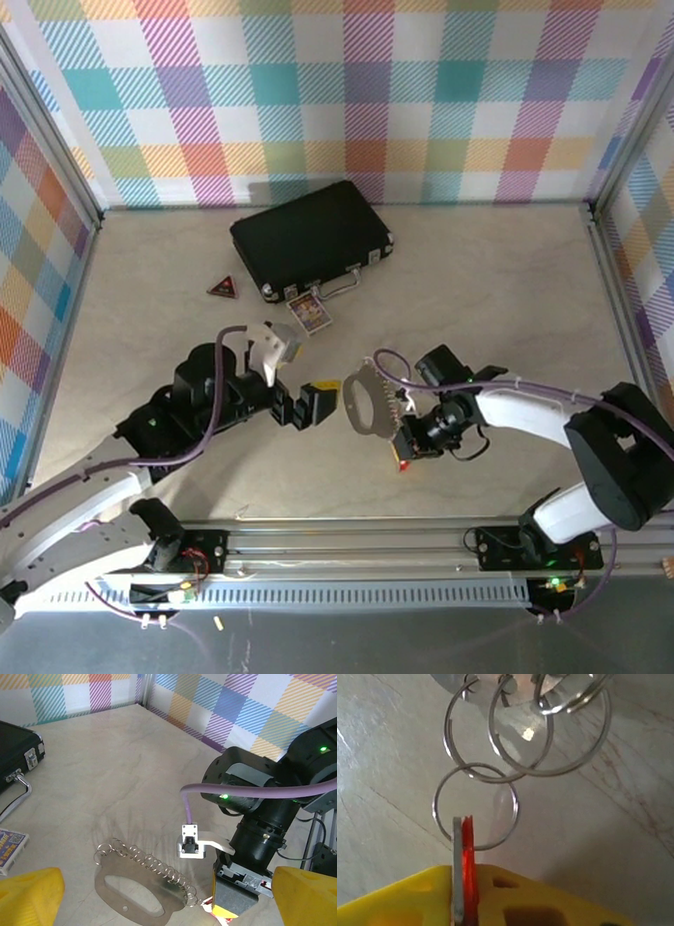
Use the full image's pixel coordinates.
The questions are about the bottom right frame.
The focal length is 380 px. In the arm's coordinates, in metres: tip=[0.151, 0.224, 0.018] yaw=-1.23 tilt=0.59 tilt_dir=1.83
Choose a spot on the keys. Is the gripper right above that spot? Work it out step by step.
Keys: pixel (462, 882)
Going straight down, the gripper lands at: (485, 860)
Gap right in the image: about 0.007 m (measured parallel to the ground, though from here the point appears left of the landing spot)
Gap up in the image: about 0.014 m (measured parallel to the ground, though from here the point appears below the landing spot)
Image right, in the arm's axes = (cos(yaw), sin(yaw)) = (cos(-1.23), sin(-1.23)) = (0.334, -0.942)
Image up, in the arm's axes = (-sin(yaw), cos(yaw)) = (0.942, 0.334)
Move = gap right * image right + gap up * image up = 0.007 * (0.334, -0.942) + 0.014 * (0.942, 0.334) = (0.016, -0.002) m
Goal = tip + move = (0.151, 0.224) + (0.016, -0.002) = (0.167, 0.222) m
Distance to move = sqrt(0.016^2 + (-0.002)^2) = 0.016 m
Lined up (within 0.02 m)? 0.016 < 0.02, so yes
